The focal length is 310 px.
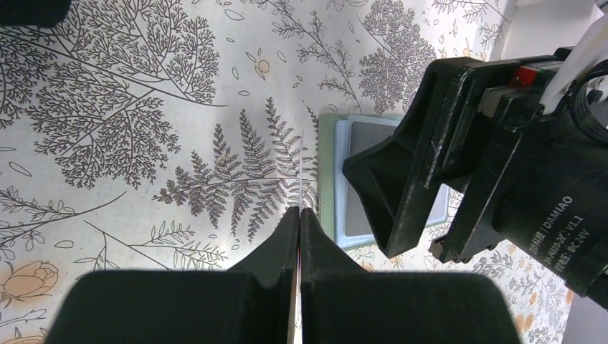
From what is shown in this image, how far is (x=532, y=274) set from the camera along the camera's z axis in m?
0.464

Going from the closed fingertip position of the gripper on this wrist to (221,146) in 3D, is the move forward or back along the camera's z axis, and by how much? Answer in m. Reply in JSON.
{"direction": "forward", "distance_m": 0.031}

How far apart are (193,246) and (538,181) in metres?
0.171

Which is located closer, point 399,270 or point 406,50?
point 406,50

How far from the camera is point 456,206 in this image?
0.323 meters

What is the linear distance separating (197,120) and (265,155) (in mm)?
47

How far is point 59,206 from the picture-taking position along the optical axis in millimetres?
142

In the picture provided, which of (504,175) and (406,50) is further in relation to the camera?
(406,50)

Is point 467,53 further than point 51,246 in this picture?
Yes

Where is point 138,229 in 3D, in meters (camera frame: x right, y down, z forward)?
(-0.089, 0.029, 0.162)

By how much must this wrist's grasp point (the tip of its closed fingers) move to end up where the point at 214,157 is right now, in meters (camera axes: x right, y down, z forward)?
(-0.051, -0.029, 0.029)

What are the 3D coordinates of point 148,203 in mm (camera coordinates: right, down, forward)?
(-83, 15, 163)

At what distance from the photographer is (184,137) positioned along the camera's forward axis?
168 mm

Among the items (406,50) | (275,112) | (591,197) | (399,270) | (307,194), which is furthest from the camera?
(399,270)

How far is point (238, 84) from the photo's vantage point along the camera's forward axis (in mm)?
180

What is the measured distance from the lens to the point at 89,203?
0.149 meters

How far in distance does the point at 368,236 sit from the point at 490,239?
0.103 meters

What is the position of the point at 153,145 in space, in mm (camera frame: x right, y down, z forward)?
(-79, -16, 160)

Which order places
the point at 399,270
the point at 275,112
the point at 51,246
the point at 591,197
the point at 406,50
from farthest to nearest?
the point at 399,270
the point at 406,50
the point at 275,112
the point at 51,246
the point at 591,197

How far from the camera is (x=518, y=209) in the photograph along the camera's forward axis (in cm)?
12.2

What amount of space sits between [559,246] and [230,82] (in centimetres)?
17.1

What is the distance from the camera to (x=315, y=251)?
0.298 feet

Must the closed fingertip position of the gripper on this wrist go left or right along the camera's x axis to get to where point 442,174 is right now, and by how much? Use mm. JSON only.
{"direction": "right", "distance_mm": 60}

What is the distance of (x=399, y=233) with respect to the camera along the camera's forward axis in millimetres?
151

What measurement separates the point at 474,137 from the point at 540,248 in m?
0.049

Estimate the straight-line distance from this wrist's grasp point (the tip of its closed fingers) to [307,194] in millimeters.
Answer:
69

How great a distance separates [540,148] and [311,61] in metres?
0.139
